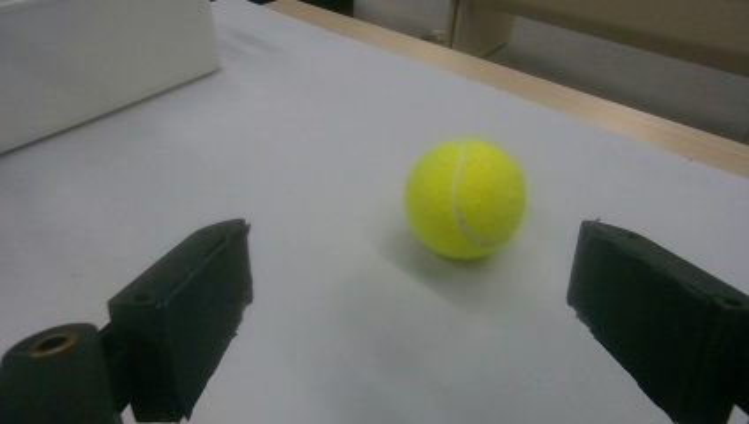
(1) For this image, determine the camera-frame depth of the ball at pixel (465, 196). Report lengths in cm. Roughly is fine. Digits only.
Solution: 19
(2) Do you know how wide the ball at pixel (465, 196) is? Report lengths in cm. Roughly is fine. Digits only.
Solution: 6
